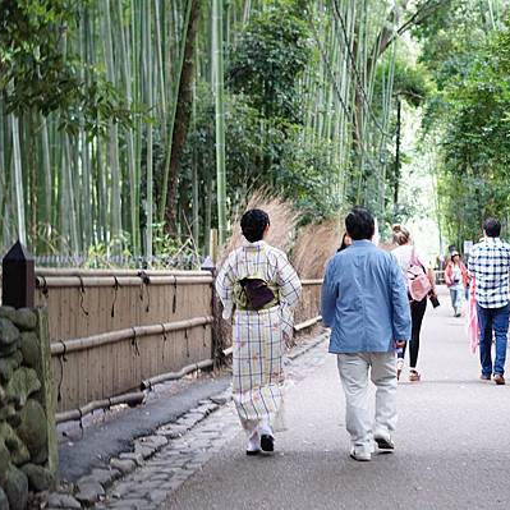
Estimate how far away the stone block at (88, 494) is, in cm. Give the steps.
Edges: (75, 493), (104, 493)
Actual size ~ 13.0 cm
Size in the image = 104 - 75 = 29 px
Focal length ~ 1080 px
Distance from the camera = focal length * actual size / size in the image = 1080 * 13.0 / 29 = 484.1 cm
